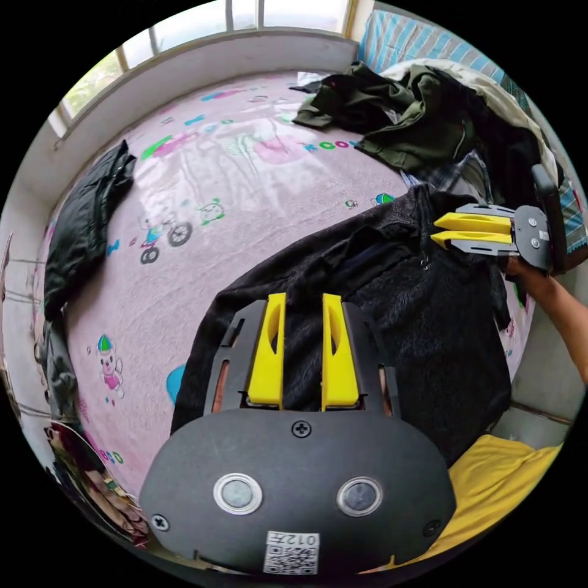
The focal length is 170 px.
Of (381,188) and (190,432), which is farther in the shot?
(381,188)

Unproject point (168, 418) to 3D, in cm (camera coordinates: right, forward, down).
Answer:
(-22.7, 21.0, 21.0)

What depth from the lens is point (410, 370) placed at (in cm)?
22.8

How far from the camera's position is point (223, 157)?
0.318 m

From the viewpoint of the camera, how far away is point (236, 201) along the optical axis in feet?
0.947

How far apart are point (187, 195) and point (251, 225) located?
18.6 cm

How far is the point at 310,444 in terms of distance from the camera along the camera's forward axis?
4.3cm

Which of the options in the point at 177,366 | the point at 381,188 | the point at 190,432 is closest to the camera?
the point at 190,432

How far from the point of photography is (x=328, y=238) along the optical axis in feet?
0.871

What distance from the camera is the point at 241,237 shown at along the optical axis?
0.898 feet

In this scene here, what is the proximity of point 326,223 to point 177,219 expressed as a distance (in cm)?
29.6

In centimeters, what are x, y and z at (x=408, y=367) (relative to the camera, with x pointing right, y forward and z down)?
(18.0, 22.8, 10.8)

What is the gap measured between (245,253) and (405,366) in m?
0.317

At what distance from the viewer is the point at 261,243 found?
0.273 m

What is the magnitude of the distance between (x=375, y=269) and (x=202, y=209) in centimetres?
33.9

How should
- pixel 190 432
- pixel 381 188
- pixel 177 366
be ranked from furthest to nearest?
pixel 381 188, pixel 177 366, pixel 190 432

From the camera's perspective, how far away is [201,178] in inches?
11.88

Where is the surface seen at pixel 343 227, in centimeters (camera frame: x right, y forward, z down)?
(8.0, 26.9, -12.2)

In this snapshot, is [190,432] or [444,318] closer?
[190,432]

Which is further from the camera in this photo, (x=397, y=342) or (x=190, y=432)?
(x=397, y=342)

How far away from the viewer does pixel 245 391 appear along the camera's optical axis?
0.064m

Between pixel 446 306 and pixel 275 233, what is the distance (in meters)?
0.339

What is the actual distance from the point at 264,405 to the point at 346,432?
1.33 inches
